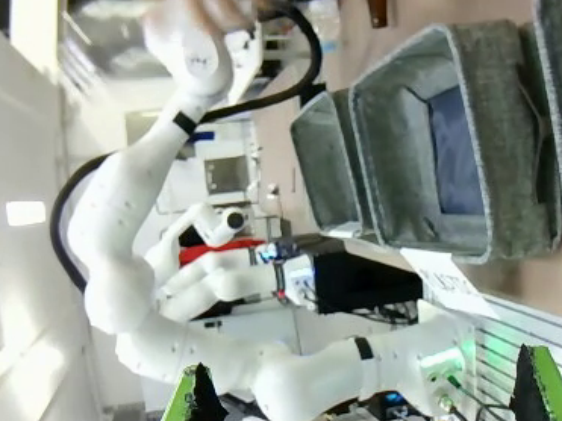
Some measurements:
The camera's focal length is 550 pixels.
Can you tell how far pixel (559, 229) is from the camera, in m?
Roughly 0.46 m

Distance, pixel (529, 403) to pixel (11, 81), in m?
Roughly 4.67 m

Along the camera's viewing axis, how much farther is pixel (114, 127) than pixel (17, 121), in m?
Roughly 1.54 m

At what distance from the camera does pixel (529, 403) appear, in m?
Roughly 0.12 m

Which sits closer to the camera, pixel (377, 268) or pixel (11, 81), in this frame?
Pixel (377, 268)

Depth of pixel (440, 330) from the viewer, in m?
Roughly 0.97 m

